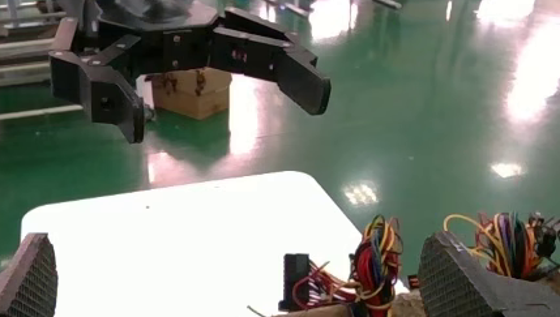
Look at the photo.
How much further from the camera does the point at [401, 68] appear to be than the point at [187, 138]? Around 2.9 ft.
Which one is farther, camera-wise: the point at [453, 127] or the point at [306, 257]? The point at [453, 127].
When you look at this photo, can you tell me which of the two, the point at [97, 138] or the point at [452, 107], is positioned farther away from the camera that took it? The point at [452, 107].
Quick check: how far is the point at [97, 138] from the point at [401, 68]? Around 6.3 ft.
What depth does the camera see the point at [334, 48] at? Around 12.9 ft.
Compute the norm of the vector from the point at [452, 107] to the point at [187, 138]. Around 4.6 ft.
